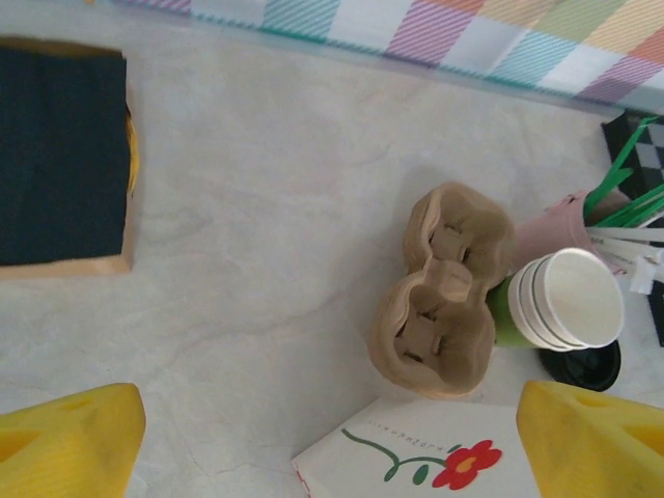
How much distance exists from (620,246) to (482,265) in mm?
122

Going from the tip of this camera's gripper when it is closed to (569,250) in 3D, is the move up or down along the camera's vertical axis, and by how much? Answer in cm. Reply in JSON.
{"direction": "up", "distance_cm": 3.5}

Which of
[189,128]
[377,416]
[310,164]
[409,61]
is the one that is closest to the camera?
[377,416]

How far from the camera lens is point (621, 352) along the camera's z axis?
0.53 m

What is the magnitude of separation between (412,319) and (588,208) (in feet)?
0.79

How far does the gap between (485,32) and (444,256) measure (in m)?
0.33

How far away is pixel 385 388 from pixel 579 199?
0.949ft

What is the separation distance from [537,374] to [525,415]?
0.46 m

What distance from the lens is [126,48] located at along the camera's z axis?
0.45 meters

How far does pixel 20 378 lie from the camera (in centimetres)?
33.4

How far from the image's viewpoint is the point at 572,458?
0.07 meters

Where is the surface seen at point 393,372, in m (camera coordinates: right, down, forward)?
(0.060, 0.108, 0.360)

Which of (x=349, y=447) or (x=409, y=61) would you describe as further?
(x=409, y=61)

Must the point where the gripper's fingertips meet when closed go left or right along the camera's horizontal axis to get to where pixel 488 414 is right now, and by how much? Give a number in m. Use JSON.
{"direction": "right", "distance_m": 0.102}

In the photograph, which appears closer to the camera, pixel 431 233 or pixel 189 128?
pixel 431 233

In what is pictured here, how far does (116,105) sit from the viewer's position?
1.201ft

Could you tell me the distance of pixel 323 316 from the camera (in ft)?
1.40

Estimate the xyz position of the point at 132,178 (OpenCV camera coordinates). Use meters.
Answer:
(-0.179, -0.066, 0.373)

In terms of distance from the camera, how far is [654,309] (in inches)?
22.31

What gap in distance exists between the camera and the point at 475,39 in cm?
56.0

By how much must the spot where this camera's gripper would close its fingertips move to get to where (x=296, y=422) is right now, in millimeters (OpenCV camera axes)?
(-29, 130, 295)

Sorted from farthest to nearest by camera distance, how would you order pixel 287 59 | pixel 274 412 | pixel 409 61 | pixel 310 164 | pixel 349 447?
pixel 409 61
pixel 287 59
pixel 310 164
pixel 274 412
pixel 349 447

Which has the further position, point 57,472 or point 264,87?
point 264,87

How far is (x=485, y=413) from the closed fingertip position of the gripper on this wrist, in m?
0.21

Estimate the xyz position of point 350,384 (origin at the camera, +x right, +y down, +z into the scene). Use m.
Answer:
(0.024, 0.136, 0.414)

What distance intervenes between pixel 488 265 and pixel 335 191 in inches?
7.30

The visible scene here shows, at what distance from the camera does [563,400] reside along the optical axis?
0.255 feet
